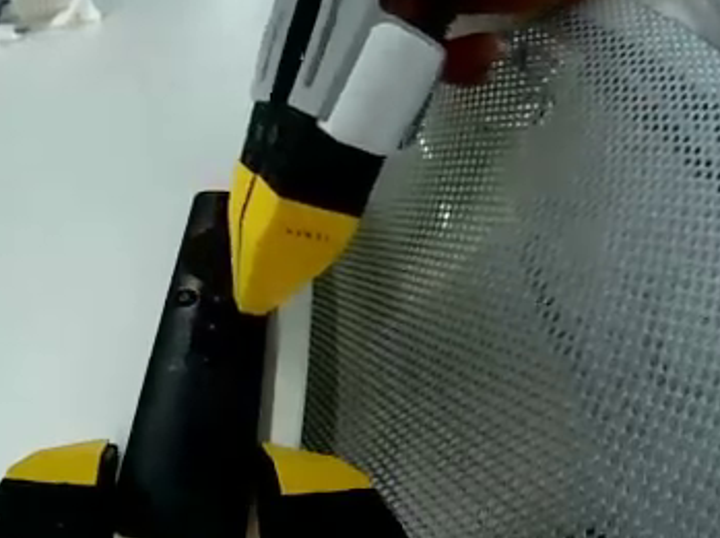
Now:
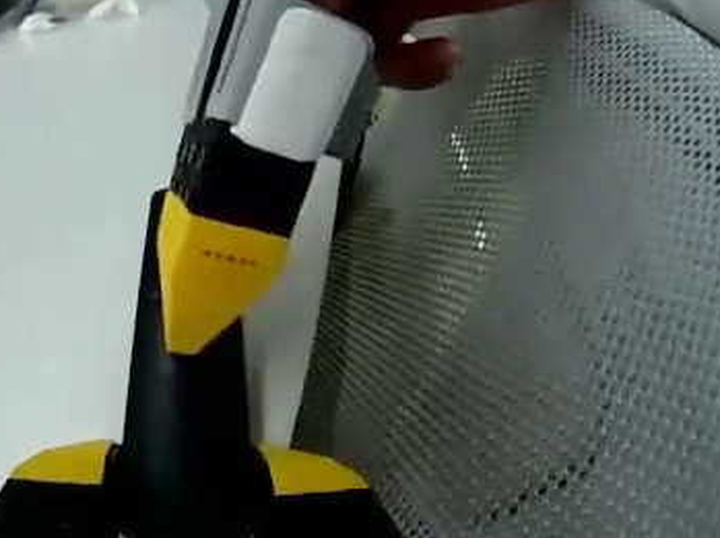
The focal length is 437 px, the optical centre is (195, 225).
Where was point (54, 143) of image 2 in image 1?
[32, 147]
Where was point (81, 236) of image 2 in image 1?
[69, 231]
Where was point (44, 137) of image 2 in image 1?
[21, 142]
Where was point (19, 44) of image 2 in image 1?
out of view
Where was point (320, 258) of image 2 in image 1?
hidden
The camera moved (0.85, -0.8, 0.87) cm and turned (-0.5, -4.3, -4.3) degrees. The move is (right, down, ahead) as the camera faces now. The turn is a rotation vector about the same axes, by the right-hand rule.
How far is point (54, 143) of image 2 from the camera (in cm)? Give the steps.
Match in image 1: (32, 147)
Lens distortion: too large to triangulate
Estimated depth ~ 26.9 cm
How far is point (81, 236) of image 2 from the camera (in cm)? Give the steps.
Match in image 1: (69, 231)
Lens distortion: small
Corrected for the turn = (69, 231) rotated by (0.5, 4.3, 4.3) degrees = (104, 219)
Shift in x = 104 - 81 = 23 px
Pixels from centre = 104 - 195 = -91 px
Depth = (focal length * move right - pixels from centre * move ahead) / shift = (437 * 0.85 - (-91) * 0.87) / 23 = (371.45 - (-79.17)) / 23 = 450.62 / 23 = 19.6 cm
